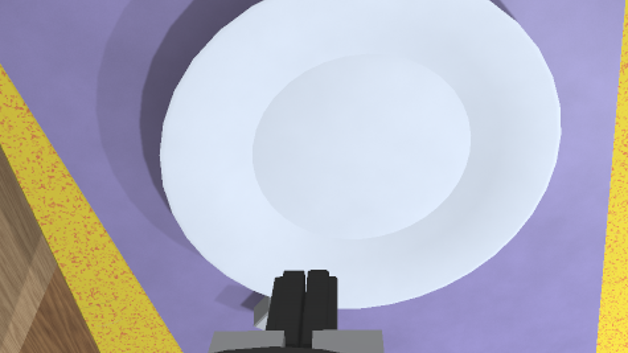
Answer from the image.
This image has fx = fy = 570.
Where does the surface at (356, 253) sit, left or right, with respect to the gripper?

right

How much left-right adjustment before the fingers are lined up with the plate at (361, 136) in cm?

right by 2.4 cm

fingertips to the surface at (68, 230), forward component along the tool axis only in cm?

approximately 20.8 cm

teleop check: sideways distance from claw to the surface at (68, 230) in cm?

left by 18.2 cm

How far should the end effector advance along its axis to be level with the plate in cm?

approximately 21.0 cm

